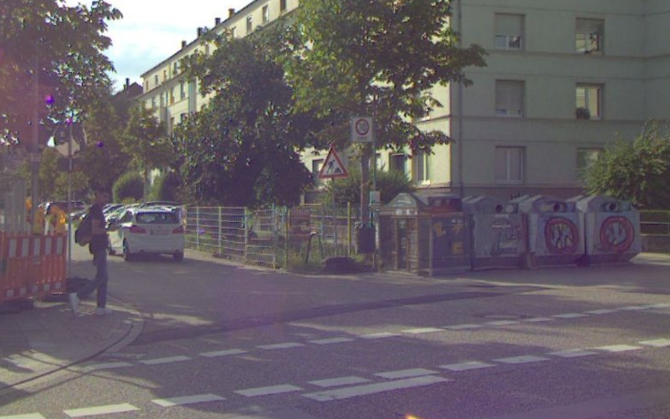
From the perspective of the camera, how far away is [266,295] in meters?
13.6

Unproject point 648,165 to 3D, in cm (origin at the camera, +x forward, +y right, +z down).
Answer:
(3057, 992, -141)

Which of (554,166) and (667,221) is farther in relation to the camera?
(554,166)

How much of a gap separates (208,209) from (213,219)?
3.72m

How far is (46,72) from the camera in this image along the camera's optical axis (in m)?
24.8

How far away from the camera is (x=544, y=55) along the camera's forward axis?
142 feet

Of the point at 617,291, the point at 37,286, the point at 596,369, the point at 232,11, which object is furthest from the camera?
the point at 232,11

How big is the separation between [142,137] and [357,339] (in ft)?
117

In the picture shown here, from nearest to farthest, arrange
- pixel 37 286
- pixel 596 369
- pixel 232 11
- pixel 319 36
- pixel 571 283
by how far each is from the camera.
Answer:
1. pixel 596 369
2. pixel 37 286
3. pixel 571 283
4. pixel 319 36
5. pixel 232 11

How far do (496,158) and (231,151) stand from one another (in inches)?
709

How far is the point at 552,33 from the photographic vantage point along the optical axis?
4350cm

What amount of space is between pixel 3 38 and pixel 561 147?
33.9 m

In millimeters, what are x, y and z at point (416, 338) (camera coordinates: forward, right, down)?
(9233, 790, 1280)

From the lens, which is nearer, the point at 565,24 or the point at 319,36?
the point at 319,36

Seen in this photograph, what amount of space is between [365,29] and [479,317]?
41.5 ft

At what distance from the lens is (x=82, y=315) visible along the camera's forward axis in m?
10.7

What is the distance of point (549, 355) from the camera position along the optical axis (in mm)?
8362

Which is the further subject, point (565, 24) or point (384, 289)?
point (565, 24)

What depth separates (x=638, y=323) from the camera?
10728 mm

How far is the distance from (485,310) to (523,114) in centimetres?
3228

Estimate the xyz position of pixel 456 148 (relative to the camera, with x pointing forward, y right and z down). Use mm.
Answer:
(41200, 5304, -2710)

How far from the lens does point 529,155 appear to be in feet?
141

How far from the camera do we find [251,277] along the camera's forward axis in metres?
17.0
